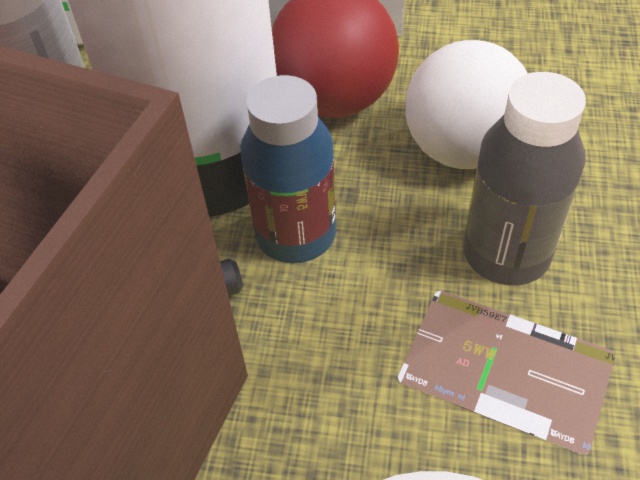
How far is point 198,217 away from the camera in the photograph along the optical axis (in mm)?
250

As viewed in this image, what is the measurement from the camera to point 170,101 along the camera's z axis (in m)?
0.212

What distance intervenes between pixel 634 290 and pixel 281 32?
0.221 meters

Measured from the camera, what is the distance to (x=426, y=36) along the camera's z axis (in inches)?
19.34

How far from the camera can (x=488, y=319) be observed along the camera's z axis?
36.1cm

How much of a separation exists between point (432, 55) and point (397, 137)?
0.195ft

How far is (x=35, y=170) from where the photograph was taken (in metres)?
0.268

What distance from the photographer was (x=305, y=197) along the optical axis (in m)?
0.348

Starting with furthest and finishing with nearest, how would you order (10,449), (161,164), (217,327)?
(217,327), (161,164), (10,449)

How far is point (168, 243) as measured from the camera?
0.235 meters

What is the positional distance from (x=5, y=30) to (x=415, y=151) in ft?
0.721

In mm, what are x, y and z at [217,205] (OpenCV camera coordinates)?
(-54, -18, 401)

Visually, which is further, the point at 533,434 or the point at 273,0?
the point at 273,0

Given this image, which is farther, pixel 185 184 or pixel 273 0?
pixel 273 0

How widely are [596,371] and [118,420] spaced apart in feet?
0.702

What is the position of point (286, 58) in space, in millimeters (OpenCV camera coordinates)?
(-18, -96, 405)

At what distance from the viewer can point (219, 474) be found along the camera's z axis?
0.321 m

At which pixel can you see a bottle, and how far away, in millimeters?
[289, 171], 334 millimeters
